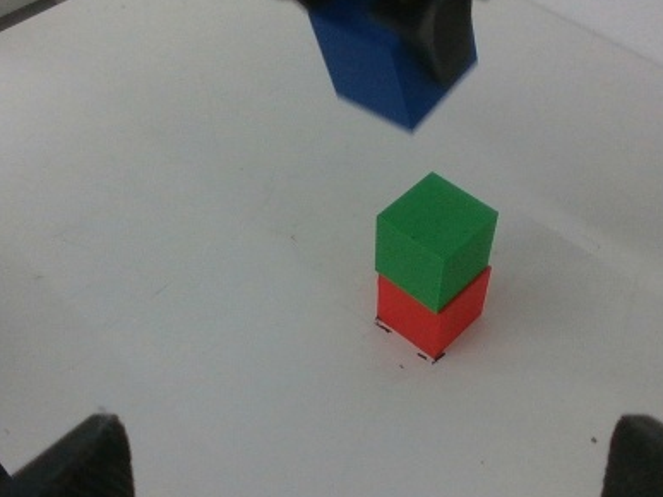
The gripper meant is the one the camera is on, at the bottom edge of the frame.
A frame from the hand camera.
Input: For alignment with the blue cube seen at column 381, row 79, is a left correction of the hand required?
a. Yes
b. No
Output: b
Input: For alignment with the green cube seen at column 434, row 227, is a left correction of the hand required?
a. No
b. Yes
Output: a
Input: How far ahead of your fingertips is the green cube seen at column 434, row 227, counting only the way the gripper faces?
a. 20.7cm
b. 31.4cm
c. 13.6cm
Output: b
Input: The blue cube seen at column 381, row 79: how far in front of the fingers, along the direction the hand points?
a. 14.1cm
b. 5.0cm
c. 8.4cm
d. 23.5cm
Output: d
